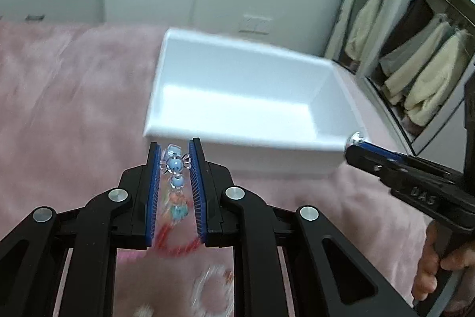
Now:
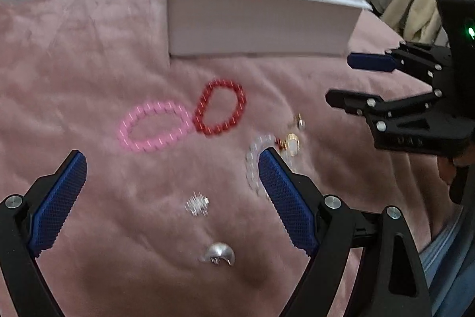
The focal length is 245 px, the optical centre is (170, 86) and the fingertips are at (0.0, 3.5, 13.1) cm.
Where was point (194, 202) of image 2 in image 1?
[142, 311]
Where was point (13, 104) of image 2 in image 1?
out of view
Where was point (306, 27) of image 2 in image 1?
[295, 161]
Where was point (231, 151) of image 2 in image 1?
[184, 274]
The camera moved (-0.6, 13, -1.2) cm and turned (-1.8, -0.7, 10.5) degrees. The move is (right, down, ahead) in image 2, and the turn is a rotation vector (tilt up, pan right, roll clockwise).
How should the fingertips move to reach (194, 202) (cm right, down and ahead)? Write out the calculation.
In image 1: (142, 311)
Lens distortion: too large to triangulate
Estimated depth: about 19.3 cm
Right of the camera: about 2.1 cm
Down from the camera: about 9.9 cm
From the fingertips = (right, down, depth) - fingertips = (2.1, 9.9, 19.3) - (0.0, 3.5, 13.1) = (2.1, 6.4, 6.2) cm
Between the fingers? no
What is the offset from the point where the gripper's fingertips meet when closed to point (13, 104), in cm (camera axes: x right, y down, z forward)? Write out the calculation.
In image 1: out of view, so can't triangulate
Estimated depth: about 26.0 cm
Right of the camera: about -19.6 cm
Down from the camera: about 2.2 cm
From the fingertips = (right, down, depth) - fingertips = (-19.6, 2.2, 26.0) - (0.0, 3.5, 13.1) = (-19.6, -1.3, 12.9) cm
Between the fingers? no
